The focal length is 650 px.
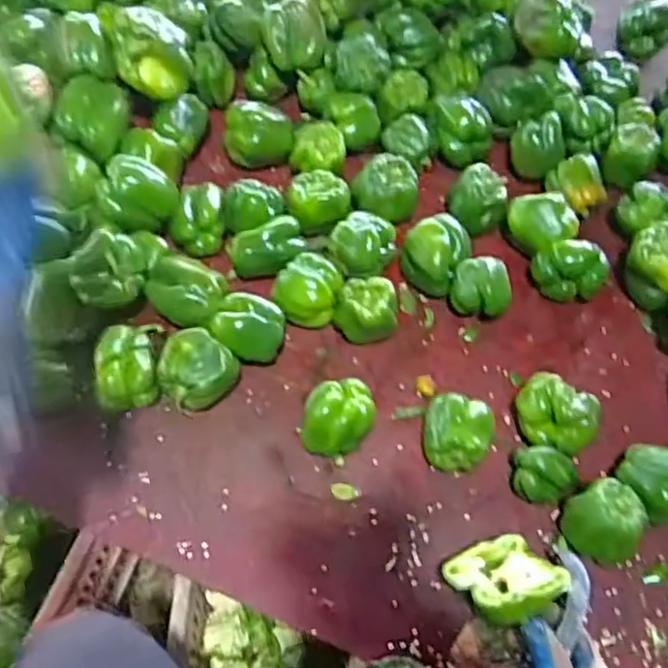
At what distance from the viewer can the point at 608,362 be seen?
73.6 cm

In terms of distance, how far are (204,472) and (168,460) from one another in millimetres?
40

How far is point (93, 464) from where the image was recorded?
679mm

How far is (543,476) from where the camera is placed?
2.042 feet

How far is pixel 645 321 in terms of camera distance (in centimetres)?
75.5

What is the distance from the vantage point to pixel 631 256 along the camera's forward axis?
74.3cm

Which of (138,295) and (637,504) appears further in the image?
(138,295)

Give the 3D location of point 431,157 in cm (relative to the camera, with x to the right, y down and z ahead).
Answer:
(12.9, -23.1, 86.2)

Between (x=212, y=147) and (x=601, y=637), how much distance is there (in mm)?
737

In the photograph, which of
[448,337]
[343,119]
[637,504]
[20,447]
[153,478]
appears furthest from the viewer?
[343,119]

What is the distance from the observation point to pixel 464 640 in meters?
0.592

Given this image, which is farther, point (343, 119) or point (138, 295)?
point (343, 119)

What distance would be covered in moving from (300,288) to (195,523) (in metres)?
0.268

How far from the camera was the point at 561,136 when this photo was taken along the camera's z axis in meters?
0.814

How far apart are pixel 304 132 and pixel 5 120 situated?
0.461 meters

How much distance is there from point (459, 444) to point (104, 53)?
615mm

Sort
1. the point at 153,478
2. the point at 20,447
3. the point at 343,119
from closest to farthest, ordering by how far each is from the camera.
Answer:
1. the point at 20,447
2. the point at 153,478
3. the point at 343,119

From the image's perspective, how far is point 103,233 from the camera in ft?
2.248

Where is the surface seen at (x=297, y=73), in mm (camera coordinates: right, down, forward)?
(-47, -343, 879)

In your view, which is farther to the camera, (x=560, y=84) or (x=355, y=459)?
(x=560, y=84)

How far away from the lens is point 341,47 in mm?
852

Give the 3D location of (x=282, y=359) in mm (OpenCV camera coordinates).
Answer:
(-59, 30, 747)

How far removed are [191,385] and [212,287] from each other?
0.116 m
